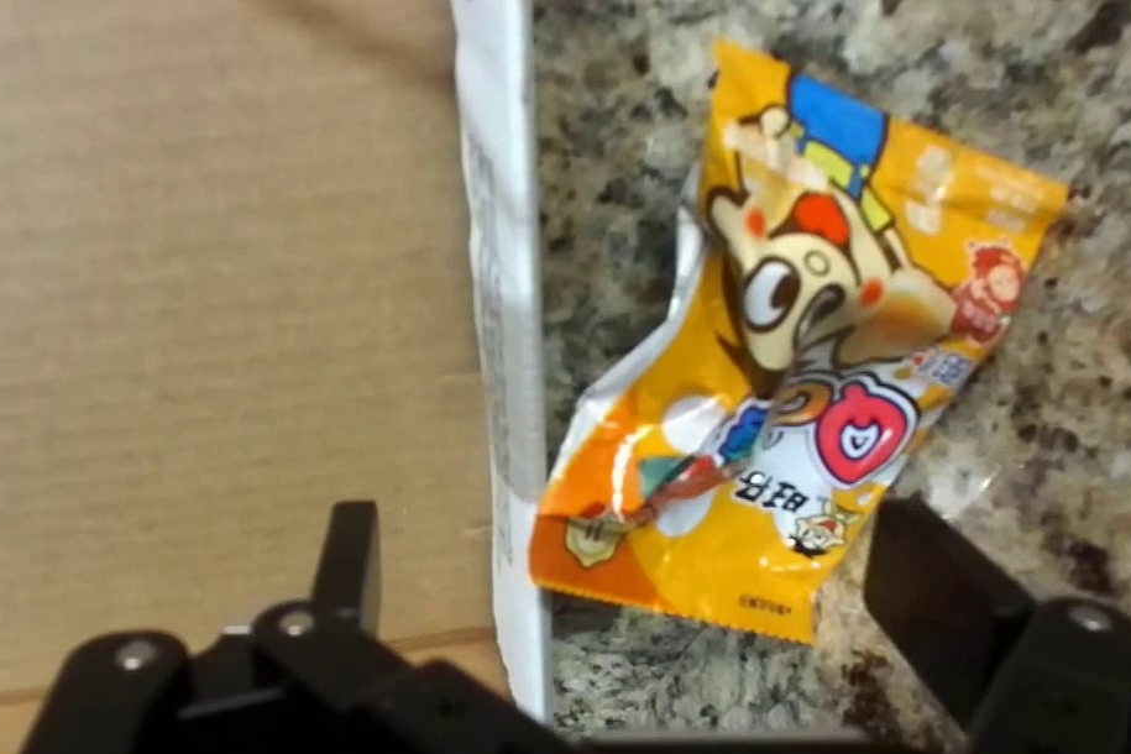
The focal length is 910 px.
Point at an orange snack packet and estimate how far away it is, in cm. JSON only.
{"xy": [775, 371], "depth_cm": 16.8}
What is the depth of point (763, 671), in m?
0.222
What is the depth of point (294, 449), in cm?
20.0
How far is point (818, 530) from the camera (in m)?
0.199
